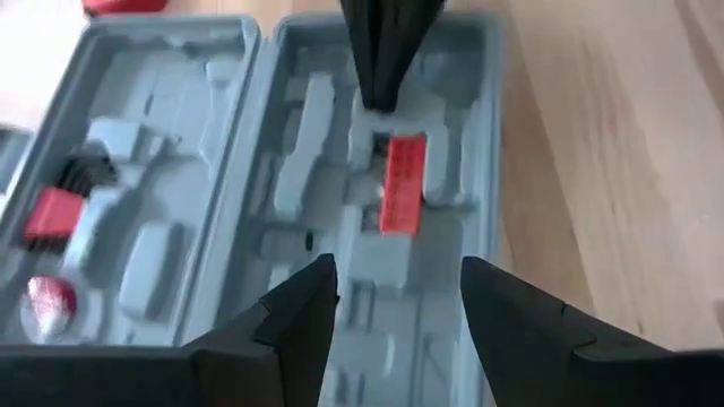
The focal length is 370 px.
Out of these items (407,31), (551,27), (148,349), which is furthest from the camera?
(551,27)

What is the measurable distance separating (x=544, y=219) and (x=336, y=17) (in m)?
0.158

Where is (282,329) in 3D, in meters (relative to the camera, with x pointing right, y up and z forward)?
(-0.014, -0.021, 0.063)

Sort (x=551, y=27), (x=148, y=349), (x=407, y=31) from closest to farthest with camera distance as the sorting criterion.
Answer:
(x=148, y=349) → (x=407, y=31) → (x=551, y=27)

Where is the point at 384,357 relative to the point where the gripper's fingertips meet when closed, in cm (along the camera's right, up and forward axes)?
(-0.2, -4.4, 4.3)

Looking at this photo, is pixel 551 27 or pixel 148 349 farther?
pixel 551 27

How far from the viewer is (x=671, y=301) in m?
0.155

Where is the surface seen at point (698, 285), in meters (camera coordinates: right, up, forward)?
(0.143, -0.034, 0.156)

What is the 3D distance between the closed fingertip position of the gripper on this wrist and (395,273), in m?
0.050

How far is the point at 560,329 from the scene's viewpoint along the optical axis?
0.063 metres

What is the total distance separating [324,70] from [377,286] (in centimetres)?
12.9

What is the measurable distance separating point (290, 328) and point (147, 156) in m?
0.189

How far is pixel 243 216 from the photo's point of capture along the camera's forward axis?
0.175 meters

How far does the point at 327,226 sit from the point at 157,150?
113 millimetres

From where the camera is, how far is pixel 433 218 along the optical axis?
0.563 feet

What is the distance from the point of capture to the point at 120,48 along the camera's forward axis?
0.243 metres

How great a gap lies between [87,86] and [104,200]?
95 mm

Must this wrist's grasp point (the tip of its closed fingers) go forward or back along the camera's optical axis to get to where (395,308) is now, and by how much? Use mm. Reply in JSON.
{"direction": "forward", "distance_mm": 50}

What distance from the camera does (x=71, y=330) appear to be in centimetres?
17.9

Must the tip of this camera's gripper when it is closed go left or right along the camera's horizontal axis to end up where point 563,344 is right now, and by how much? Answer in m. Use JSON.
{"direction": "right", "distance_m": 0.022}

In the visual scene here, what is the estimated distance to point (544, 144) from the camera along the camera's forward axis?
0.618ft

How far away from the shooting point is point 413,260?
16.1 cm

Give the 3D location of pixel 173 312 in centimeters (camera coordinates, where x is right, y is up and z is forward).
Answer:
(-9.1, -5.0, 17.3)

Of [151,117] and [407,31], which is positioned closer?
[407,31]

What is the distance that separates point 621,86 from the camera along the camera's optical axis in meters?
0.192

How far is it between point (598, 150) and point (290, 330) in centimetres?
18.4

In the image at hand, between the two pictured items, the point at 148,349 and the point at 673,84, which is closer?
the point at 148,349
